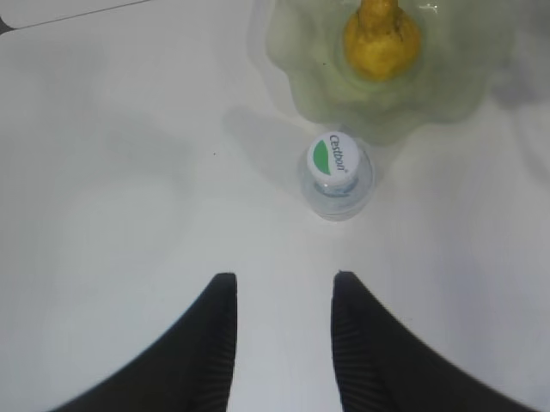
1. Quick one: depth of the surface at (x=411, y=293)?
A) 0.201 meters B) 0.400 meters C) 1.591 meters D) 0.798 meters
B)
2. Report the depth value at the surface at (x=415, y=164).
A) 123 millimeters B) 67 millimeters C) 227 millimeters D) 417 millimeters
D)
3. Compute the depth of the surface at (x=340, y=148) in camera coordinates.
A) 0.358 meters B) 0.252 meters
B)
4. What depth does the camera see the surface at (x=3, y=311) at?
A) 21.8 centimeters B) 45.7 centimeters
B)
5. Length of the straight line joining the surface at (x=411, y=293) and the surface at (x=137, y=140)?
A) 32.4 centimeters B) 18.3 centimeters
A)
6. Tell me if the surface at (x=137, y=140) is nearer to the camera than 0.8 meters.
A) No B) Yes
B)
